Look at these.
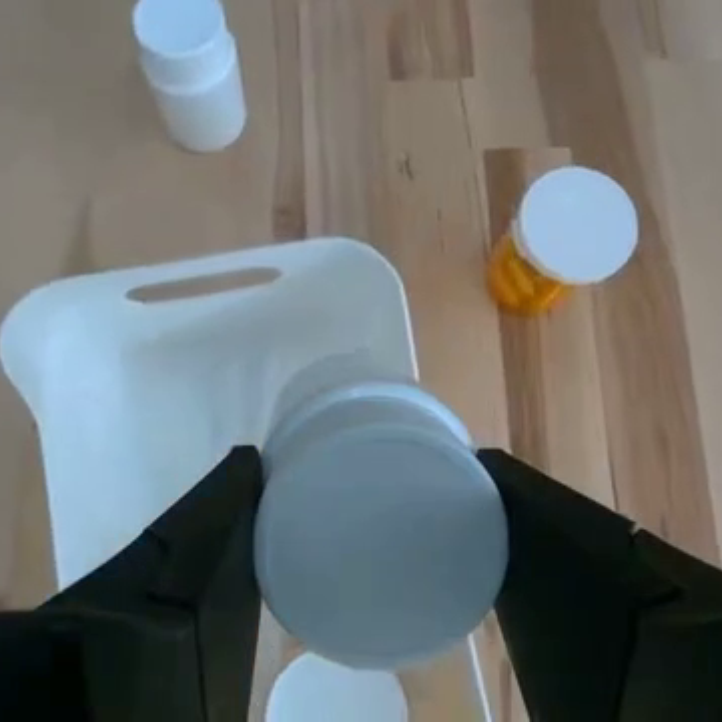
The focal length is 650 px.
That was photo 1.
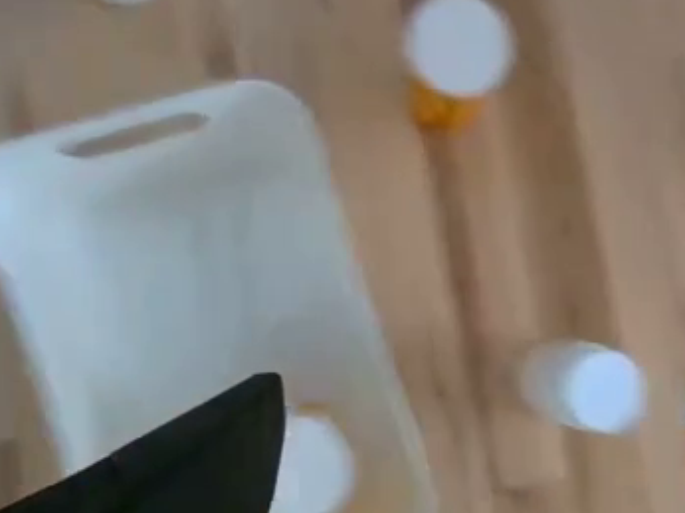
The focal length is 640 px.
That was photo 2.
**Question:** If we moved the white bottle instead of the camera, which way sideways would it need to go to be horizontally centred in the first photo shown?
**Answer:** right

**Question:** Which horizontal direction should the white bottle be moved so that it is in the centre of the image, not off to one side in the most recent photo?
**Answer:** left

